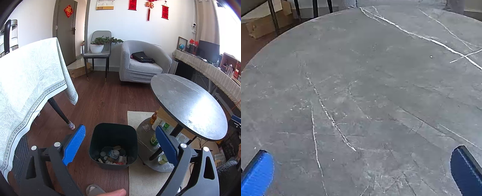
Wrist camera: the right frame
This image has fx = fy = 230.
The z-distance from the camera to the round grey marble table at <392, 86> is 27 centimetres.
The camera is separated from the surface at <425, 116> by 23 centimetres.
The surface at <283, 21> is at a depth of 178 centimetres.
